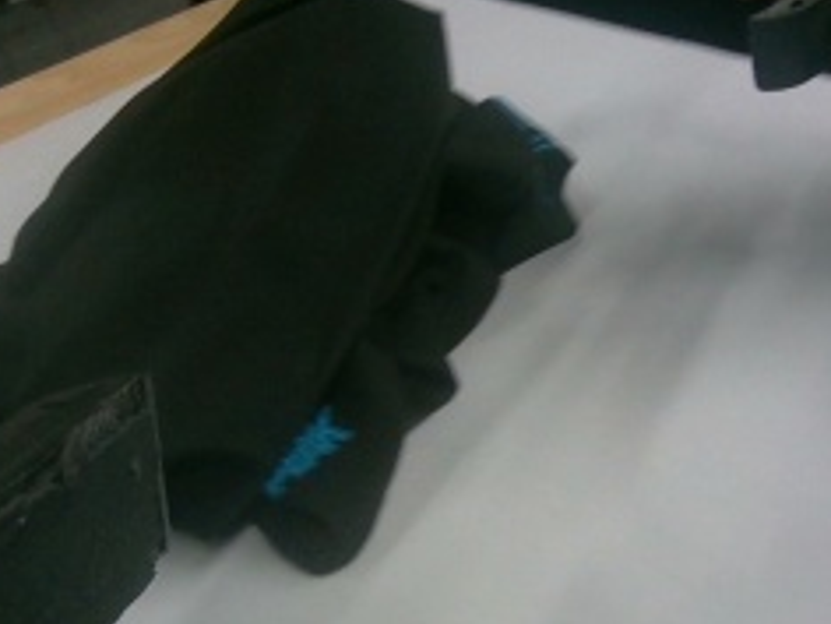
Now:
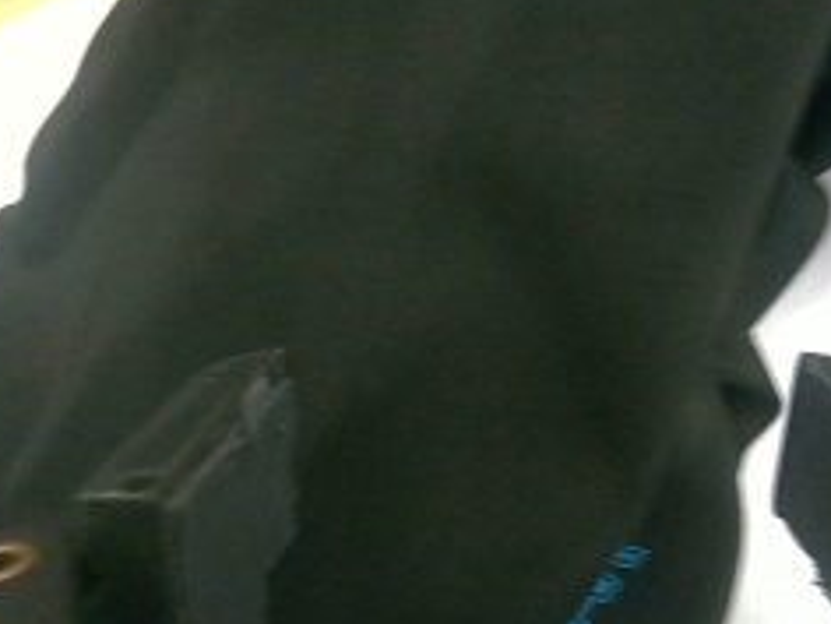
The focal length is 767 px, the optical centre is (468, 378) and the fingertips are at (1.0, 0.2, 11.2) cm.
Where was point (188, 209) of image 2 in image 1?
[111, 267]
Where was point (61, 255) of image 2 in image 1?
[35, 291]
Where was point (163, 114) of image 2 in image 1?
[103, 216]
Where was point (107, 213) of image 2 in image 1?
[68, 262]
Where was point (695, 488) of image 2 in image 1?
[376, 406]
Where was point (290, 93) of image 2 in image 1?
[179, 199]
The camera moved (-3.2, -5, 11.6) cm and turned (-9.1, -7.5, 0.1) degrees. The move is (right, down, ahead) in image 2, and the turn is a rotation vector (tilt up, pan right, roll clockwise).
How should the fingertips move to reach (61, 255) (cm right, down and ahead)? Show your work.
Match in image 1: (35, 291)
Lens distortion: small
With the camera's turn undone = (35, 291) rotated by (9.1, 7.5, -0.1) degrees = (148, 174)
Shift in x = 148 - 61 = 87 px
Pixels from centre = 148 - 468 = -320 px
Depth = (focal length · move right - pixels from centre · move ahead) / shift = (767 · (-3.2) - (-320) · 11.6) / 87 = (-2454.4 - (-3712)) / 87 = 1257.6 / 87 = 14.5 cm
Right of the camera = (x - centre x) · depth / focal length = (61 - 468) · 14.5 / 767 = -7.7 cm
Down from the camera = (y - centre y) · depth / focal length = (255 - 378) · 14.5 / 767 = -2.3 cm
Offset = (right, down, depth) - fingertips = (-7.7, -2.3, 14.5) - (1.0, 0.2, 11.2) = (-8.7, -2.5, 3.3) cm
Is that point where the fingertips would close? no
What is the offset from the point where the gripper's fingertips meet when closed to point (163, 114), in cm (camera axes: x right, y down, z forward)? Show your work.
Match in image 1: (103, 216)
Lens distortion: too large to triangulate
Estimated depth ≈ 14.6 cm
Right of the camera = (x - centre x) · depth / focal length = (163 - 468) · 14.6 / 767 = -5.8 cm
Down from the camera = (y - centre y) · depth / focal length = (114 - 378) · 14.6 / 767 = -5.0 cm
Offset = (right, down, depth) - fingertips = (-5.8, -5.0, 14.6) - (1.0, 0.2, 11.2) = (-6.8, -5.2, 3.4) cm
Is that point where the fingertips would close? no
